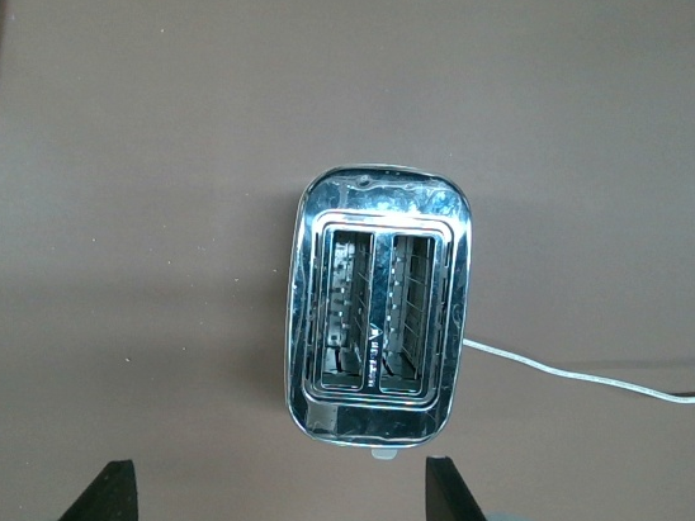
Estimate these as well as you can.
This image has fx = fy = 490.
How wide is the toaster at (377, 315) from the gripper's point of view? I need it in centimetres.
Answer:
15.8
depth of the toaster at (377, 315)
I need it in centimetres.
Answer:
42.8
